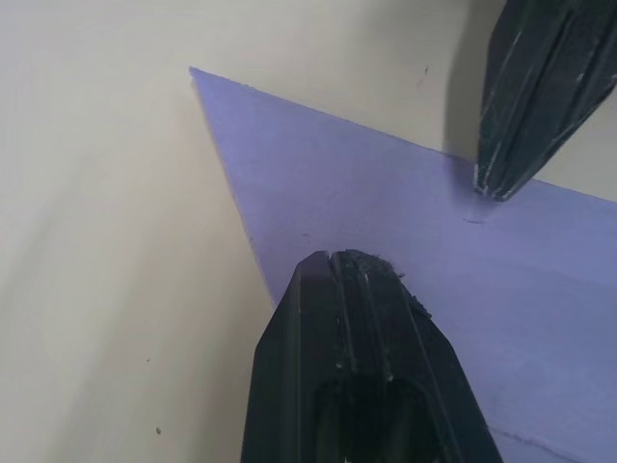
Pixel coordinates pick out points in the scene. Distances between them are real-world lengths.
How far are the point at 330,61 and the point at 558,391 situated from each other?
0.369 feet

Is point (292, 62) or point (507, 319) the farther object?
point (292, 62)

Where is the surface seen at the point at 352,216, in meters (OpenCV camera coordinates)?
(0.011, -0.004, 0.101)

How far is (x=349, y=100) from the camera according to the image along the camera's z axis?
12.1 cm

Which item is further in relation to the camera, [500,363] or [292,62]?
[292,62]

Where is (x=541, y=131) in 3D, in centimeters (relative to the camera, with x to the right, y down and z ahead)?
(5.3, -2.2, 8.5)

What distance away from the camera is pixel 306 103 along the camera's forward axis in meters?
0.12

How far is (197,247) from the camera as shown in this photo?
0.11 metres

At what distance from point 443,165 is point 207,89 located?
3.09 inches

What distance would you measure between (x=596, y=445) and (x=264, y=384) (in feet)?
0.23

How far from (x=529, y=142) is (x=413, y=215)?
0.104 ft

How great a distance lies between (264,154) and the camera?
11.0 cm

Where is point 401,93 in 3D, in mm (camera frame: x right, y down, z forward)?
(29, -44, 120)

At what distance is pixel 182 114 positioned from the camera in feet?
0.41

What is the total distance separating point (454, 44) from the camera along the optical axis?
12.3 cm

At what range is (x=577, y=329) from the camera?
0.282ft

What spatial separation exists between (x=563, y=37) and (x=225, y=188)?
3.60 inches

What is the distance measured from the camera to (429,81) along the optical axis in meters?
0.12

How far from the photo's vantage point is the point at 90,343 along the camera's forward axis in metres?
0.10

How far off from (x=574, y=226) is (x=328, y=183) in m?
0.07
